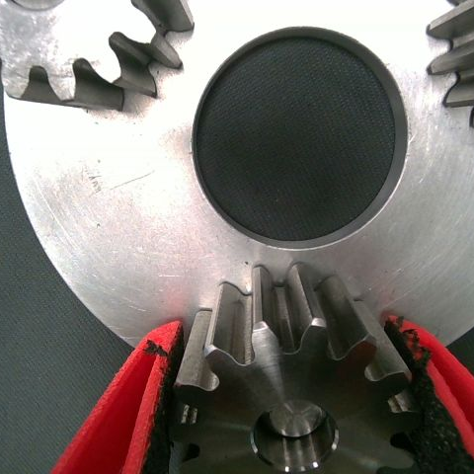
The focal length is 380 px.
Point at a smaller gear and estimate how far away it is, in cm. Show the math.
Pixel: (292, 379)
Edges: (180, 370), (406, 368)
Span in the image = √((406 − 180)² + (370 − 368)²) = 226 px
Physical span ≈ 4.4 cm
Depth = focal length × physical span ÷ span in the image = 380 × 4.4 ÷ 226 = 7.4 cm
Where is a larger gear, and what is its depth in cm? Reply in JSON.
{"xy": [55, 51], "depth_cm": 5.9}
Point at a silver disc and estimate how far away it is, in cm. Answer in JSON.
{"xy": [128, 226], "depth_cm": 9.3}
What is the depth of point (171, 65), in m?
0.081
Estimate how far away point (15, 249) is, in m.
0.101
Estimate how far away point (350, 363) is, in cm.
7.0
